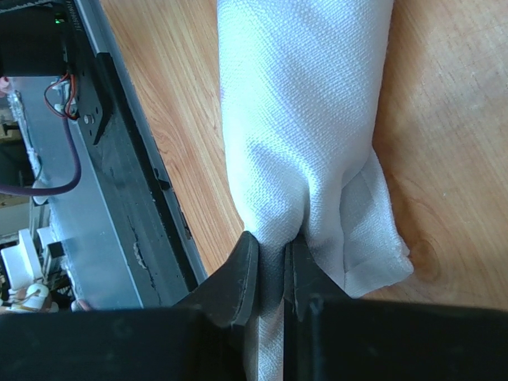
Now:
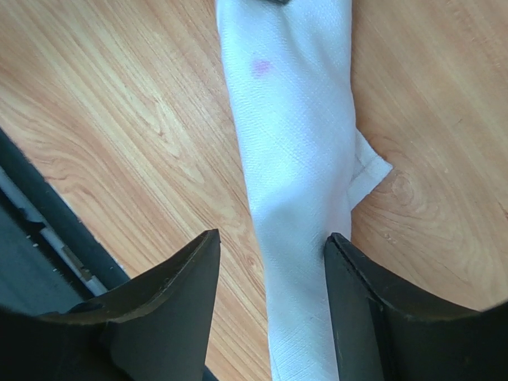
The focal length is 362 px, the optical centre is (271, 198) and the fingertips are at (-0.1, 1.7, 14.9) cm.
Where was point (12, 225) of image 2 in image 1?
[144, 181]
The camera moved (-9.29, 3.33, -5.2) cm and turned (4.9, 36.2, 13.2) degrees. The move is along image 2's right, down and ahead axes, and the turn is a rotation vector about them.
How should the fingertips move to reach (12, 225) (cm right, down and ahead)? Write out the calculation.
In image 1: (144, 181)
Lens distortion: small
Without the rotation = (144, 181) rotated by (-4.9, -36.2, -13.2) degrees = (-251, 301)
Disparity in x = -251 - 12 = -263 px
Pixels from centre = -251 - 271 = -522 px
Depth = (focal length * move right - pixels from centre * move ahead) / disparity = (362 * (-9.29) - (-522) * (-5.2)) / (-263) = (-3362.98 - 2714.4) / (-263) = -6077.38 / (-263) = 23.1 cm
Right of the camera ~ -16.7 cm
Down from the camera ~ 1.8 cm
Offset = (right, down, depth) - fingertips = (-16.7, 1.8, 23.1) - (-0.1, 1.7, 14.9) = (-16.6, 0.1, 8.2) cm
Between the fingers? no
